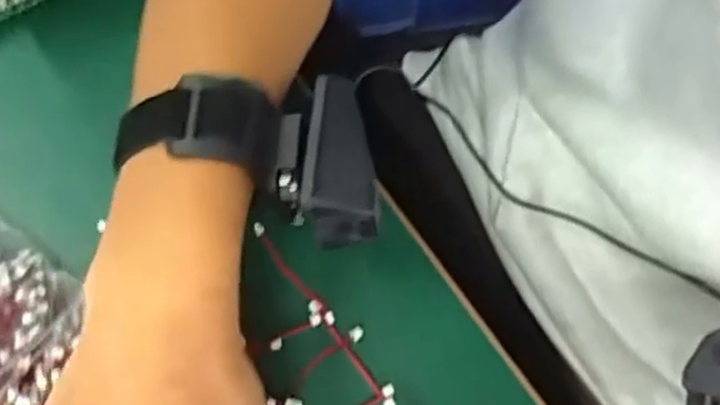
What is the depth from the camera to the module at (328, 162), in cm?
28.9
